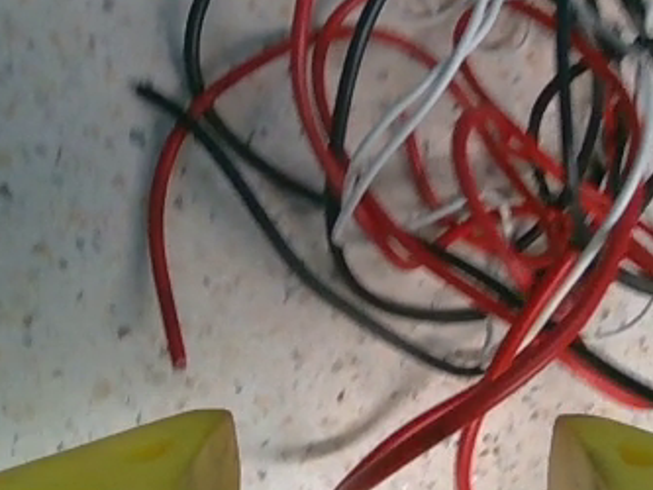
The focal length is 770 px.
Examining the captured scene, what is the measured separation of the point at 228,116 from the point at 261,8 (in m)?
0.027

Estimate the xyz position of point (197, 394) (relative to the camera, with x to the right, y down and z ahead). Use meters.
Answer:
(-0.027, 0.031, 0.166)

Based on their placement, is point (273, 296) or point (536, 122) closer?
point (273, 296)

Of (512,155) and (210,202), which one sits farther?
(512,155)

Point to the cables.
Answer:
(502, 195)

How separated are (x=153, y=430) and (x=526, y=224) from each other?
0.461 feet

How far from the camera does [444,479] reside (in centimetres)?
19.4

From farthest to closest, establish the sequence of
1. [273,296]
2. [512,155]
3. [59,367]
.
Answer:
[512,155]
[273,296]
[59,367]

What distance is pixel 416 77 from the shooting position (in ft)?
0.637

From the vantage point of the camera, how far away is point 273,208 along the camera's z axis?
0.575 ft

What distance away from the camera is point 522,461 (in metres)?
0.206

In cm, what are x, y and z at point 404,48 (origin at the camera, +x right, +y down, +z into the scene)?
(2.0, -5.0, 19.1)

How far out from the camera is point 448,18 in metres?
0.199

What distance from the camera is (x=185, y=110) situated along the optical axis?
0.536ft

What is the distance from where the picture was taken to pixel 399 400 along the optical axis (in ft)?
0.619

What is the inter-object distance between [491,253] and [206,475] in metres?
0.126

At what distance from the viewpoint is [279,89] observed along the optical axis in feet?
0.578

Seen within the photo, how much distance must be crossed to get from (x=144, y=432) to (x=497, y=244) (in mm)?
113
